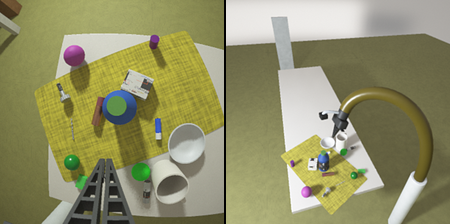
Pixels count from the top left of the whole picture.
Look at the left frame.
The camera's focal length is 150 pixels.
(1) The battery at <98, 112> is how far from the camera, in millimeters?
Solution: About 351 millimeters
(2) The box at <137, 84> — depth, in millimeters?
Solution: About 325 millimeters
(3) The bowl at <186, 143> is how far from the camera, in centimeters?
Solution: About 33.3 centimeters
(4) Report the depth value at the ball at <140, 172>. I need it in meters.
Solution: About 0.309 meters
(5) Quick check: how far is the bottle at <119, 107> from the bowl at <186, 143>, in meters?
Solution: About 0.224 meters
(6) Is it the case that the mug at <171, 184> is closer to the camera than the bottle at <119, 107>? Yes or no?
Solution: No
